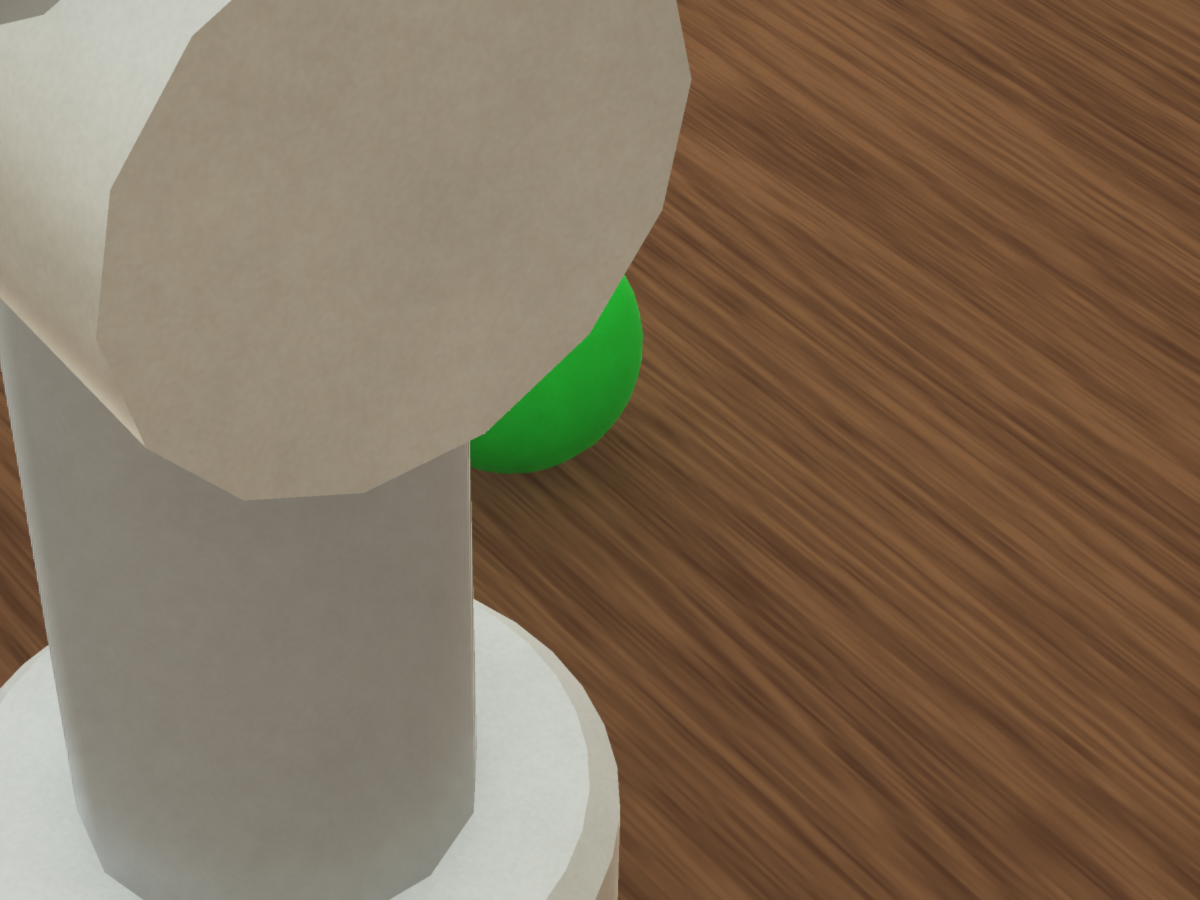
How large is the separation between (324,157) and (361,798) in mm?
101

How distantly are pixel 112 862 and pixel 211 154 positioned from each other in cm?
12.8

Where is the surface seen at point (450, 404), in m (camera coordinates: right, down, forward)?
(-0.015, -0.005, 0.272)

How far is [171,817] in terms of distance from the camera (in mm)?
317

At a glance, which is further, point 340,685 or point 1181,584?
point 1181,584

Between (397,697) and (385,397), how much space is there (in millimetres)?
58

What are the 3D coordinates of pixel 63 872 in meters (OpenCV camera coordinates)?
(-0.067, 0.053, 0.336)

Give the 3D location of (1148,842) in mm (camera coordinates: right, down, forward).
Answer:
(79, 56, 387)

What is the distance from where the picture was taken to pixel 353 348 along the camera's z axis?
0.848ft

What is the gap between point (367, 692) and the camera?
1.009 ft

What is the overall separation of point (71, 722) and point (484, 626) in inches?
2.60

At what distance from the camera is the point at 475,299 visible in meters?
0.266

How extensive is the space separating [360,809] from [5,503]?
0.465 feet

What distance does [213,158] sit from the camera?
0.768 ft

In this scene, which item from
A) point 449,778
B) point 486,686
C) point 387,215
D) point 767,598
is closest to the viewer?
point 387,215

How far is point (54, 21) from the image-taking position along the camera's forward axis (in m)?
0.237

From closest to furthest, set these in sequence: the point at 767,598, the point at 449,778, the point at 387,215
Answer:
1. the point at 387,215
2. the point at 449,778
3. the point at 767,598

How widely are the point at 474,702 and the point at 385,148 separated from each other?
0.370 feet

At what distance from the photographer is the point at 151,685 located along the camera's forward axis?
0.303m

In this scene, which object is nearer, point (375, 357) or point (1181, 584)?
point (375, 357)

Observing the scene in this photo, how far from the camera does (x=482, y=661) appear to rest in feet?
1.194

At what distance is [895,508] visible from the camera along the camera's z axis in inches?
17.34

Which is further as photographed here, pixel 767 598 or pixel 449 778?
pixel 767 598
